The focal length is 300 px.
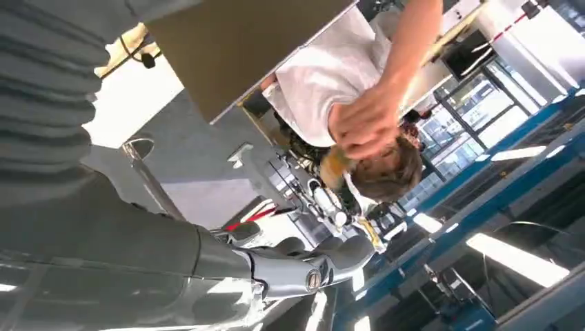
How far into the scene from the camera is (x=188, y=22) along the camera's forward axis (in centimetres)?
37.8

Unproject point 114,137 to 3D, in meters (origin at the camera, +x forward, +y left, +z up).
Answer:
(0.627, 0.377, 0.064)

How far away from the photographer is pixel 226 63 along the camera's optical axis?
33.6 centimetres

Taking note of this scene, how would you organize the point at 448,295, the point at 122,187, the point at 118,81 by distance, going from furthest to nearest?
1. the point at 448,295
2. the point at 122,187
3. the point at 118,81

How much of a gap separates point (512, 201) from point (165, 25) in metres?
4.38

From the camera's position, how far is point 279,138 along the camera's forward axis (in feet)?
7.25

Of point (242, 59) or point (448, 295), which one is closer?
point (242, 59)

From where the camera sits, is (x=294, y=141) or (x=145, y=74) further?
(x=294, y=141)

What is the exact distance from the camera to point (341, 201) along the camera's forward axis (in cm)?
207.9

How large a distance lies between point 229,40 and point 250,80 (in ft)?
0.22

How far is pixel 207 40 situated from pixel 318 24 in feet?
0.45

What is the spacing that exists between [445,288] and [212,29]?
86.16 inches

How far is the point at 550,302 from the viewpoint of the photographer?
1.77m

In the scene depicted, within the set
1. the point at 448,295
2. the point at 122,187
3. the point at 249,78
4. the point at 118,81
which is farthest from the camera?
the point at 448,295

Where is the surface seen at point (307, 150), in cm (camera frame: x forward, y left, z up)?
(214.5, -10.2, 12.3)

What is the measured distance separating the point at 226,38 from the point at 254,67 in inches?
2.51

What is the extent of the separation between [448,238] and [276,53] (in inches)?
155.70

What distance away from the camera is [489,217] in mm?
3649

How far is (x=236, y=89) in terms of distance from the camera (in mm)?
320

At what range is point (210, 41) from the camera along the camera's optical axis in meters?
0.36

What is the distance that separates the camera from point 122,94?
1.793 feet

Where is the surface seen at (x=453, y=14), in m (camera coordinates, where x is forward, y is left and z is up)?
(2.182, -1.185, 1.131)

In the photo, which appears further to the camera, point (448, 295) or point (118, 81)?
point (448, 295)
